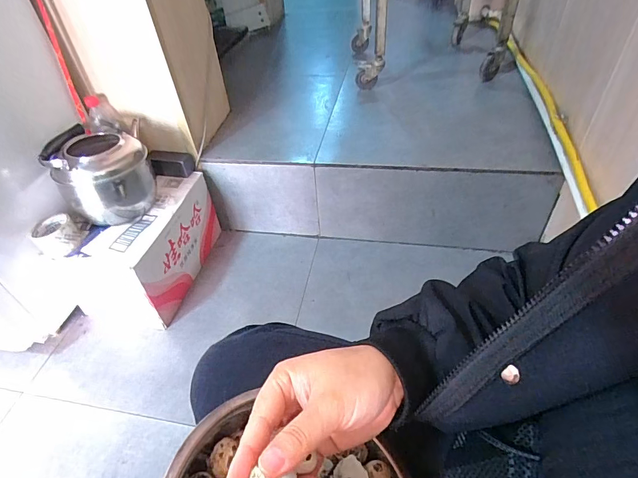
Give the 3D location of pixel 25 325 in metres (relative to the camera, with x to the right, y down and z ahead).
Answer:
(-0.717, 0.213, 0.915)

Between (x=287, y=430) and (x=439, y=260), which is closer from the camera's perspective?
(x=287, y=430)

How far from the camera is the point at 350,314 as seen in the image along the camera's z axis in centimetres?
103.1

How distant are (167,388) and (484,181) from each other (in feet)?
3.113

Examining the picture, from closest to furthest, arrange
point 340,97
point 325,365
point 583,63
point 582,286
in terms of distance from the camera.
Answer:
point 582,286 → point 325,365 → point 583,63 → point 340,97

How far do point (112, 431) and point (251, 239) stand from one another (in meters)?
0.679

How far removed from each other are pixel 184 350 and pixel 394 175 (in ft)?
2.353

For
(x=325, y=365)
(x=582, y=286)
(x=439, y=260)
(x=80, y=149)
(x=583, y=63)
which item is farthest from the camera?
(x=439, y=260)

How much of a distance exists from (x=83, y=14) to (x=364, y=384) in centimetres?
108.8

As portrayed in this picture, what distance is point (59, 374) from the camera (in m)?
0.942

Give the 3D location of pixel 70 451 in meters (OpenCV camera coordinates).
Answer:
(-0.523, 0.447, 0.792)

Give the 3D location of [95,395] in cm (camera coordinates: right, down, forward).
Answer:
(-52.7, 36.7, 88.6)

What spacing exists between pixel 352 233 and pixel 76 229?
0.763 metres

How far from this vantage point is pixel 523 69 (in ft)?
4.073

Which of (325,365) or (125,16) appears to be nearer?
(325,365)

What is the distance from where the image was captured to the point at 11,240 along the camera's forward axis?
89.8 cm

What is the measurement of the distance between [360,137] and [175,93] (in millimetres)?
554

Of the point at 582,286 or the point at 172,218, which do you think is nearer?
the point at 582,286

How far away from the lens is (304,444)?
0.224 metres

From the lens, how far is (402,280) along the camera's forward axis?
3.637 feet

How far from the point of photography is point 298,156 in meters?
1.153

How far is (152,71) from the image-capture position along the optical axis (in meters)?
0.960

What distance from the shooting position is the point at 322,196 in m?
1.151
